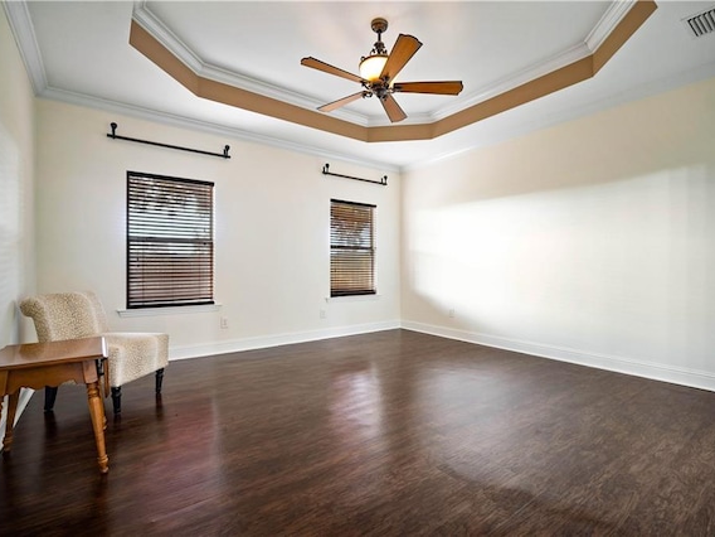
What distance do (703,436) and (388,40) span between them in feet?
12.1

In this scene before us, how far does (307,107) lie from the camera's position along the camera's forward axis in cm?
444

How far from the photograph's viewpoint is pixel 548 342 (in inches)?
169

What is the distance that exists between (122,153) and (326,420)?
3424 millimetres

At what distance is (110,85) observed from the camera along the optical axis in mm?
3468

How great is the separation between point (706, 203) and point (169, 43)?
4.80 meters

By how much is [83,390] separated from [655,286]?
17.1ft

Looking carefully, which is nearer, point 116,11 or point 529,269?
point 116,11

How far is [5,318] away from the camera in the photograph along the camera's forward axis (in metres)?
2.41

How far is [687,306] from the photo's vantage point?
10.6 ft

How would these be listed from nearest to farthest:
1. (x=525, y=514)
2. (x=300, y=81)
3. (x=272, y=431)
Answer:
(x=525, y=514), (x=272, y=431), (x=300, y=81)

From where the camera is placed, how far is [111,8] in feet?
8.10

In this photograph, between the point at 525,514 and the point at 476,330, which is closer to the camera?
the point at 525,514

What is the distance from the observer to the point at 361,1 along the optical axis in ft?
8.96

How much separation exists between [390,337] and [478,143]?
9.79 ft

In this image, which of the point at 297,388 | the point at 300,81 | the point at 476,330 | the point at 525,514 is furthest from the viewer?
the point at 476,330

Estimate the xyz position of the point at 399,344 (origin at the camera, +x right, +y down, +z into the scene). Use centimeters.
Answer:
(57, 103, 499)

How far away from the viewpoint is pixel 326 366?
13.0ft

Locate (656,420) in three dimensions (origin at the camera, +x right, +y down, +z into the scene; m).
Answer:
(2.08, 1.06, 2.53)

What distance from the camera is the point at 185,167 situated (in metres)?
4.29

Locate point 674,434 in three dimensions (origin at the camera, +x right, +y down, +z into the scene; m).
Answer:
(2.03, 1.06, 2.32)

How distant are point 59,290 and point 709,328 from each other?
5.88 m

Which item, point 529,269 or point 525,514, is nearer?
point 525,514
